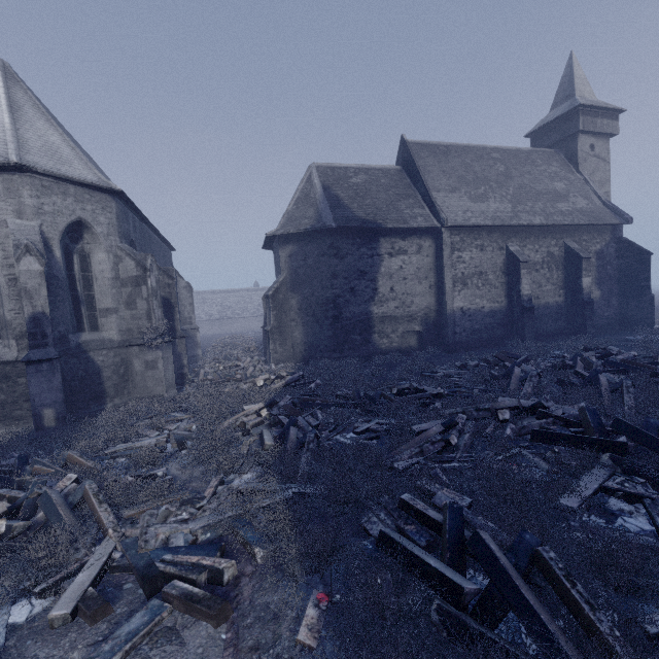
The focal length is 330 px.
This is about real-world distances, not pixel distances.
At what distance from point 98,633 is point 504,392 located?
32.3 ft

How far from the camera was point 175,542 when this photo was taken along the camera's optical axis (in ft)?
14.0

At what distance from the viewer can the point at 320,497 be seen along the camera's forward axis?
4.51m

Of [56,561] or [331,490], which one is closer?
[56,561]

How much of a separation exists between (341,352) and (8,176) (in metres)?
13.6

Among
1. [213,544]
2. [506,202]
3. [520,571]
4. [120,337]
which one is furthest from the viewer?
[506,202]

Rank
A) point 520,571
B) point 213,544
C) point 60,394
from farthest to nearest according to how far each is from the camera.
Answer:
point 60,394, point 213,544, point 520,571

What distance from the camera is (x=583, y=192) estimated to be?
2214 cm

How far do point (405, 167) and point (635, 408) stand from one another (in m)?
18.5

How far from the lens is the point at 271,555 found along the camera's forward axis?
402 cm

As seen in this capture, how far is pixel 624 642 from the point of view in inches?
92.7

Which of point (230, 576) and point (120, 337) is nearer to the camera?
point (230, 576)

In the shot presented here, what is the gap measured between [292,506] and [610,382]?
926cm

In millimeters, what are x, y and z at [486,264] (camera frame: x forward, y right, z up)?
(18625, 8876, 3696)

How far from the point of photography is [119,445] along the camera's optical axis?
7.77m

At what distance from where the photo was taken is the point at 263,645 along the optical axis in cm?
297

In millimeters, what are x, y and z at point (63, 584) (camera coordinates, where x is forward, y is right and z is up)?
(3604, -2911, -2787)

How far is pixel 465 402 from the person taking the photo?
843 cm

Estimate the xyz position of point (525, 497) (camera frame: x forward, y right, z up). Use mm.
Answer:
(4211, 2507, -2152)

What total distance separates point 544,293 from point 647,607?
20.2 m

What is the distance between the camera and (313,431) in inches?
265

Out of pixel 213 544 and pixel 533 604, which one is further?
pixel 213 544

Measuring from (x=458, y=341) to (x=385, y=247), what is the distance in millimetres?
6587
